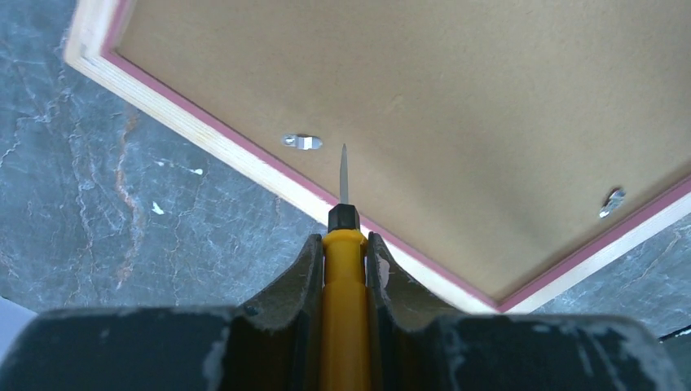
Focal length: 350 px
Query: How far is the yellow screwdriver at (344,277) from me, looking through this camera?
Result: 11.2 centimetres
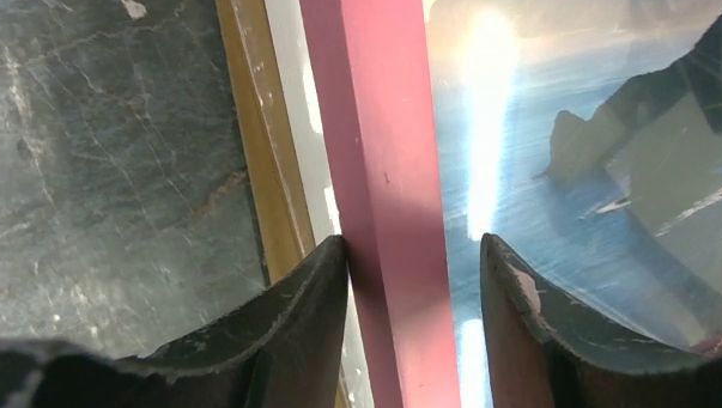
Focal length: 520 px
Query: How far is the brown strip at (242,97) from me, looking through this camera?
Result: 16.0 centimetres
